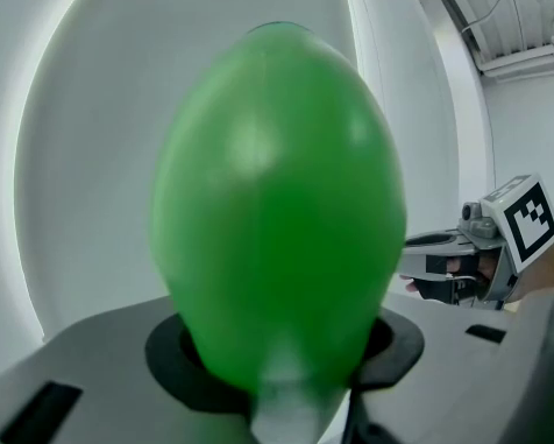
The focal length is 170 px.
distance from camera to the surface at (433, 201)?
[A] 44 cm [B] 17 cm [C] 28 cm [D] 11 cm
C

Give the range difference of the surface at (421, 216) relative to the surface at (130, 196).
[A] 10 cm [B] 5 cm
B

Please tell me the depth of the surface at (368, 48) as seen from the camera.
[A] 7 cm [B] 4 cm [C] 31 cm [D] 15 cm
C

